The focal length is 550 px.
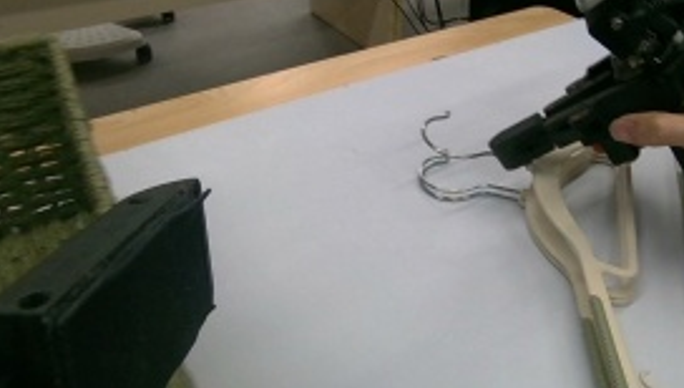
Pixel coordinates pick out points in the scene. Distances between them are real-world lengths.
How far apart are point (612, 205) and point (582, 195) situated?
22 millimetres

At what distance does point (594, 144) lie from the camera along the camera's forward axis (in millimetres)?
336

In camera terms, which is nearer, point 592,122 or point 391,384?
point 391,384

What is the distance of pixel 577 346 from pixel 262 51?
1.81m

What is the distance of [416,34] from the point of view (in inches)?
73.92

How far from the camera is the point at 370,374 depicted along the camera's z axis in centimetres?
28.6

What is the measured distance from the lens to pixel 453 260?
345 mm

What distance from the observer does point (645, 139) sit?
0.30 meters

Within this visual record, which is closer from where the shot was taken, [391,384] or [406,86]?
[391,384]

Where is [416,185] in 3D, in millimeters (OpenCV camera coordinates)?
(56, -7, 405)

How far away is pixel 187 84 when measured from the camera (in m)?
1.78

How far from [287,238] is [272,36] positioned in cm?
181.8

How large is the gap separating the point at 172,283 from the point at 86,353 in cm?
1.9

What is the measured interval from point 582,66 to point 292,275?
0.40m

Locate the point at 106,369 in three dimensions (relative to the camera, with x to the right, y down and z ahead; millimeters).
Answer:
(-28, 21, 71)

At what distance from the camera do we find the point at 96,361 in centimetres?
6.8

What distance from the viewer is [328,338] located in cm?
30.5

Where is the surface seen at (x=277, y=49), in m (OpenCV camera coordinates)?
(-0.224, -0.519, 1.971)

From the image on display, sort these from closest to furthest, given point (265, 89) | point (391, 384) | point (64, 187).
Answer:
point (391, 384) → point (64, 187) → point (265, 89)

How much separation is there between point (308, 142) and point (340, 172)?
0.05 m

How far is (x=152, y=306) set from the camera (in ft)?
0.26

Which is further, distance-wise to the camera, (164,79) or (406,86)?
(164,79)

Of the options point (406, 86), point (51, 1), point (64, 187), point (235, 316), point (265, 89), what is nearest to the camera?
point (235, 316)
